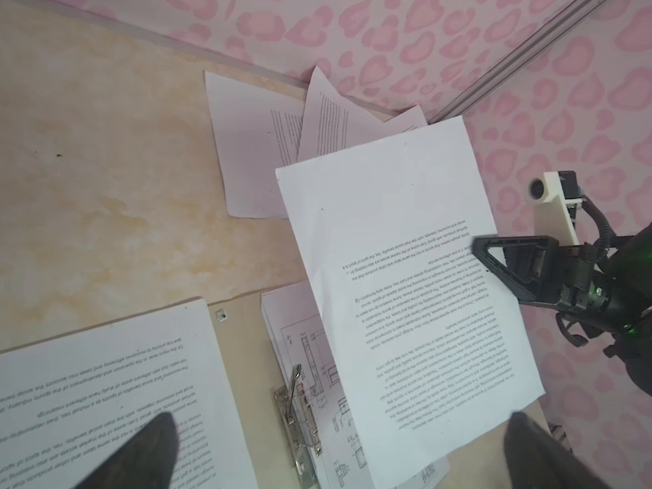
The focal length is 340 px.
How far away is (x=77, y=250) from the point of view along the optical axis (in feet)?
1.067

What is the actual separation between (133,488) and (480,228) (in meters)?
0.352

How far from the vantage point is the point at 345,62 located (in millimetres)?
630

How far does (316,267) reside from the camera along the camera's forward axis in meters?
0.317

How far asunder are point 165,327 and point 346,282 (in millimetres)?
183

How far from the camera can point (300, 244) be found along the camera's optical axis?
0.316 meters

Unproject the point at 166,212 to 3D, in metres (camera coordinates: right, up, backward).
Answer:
(-0.176, 0.034, -0.384)

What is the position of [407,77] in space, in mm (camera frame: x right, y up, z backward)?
(174, 333, -710)

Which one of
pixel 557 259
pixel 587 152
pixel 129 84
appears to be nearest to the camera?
pixel 557 259

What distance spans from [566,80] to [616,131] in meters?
0.140

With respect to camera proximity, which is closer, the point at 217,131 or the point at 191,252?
the point at 191,252

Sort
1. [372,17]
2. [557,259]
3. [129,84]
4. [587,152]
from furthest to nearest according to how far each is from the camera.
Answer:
1. [587,152]
2. [372,17]
3. [129,84]
4. [557,259]

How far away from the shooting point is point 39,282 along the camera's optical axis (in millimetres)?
300

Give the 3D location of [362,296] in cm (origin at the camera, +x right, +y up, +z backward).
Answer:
(3.6, -4.6, -32.4)

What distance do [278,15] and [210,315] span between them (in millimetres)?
423

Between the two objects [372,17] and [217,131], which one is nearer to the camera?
[217,131]

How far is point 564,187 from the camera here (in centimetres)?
35.7

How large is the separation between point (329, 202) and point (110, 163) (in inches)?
9.42

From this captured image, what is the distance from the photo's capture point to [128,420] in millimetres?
302

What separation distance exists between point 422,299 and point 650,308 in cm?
24.1

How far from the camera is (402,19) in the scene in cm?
57.3

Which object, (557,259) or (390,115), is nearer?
(557,259)

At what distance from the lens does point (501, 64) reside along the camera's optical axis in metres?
0.746
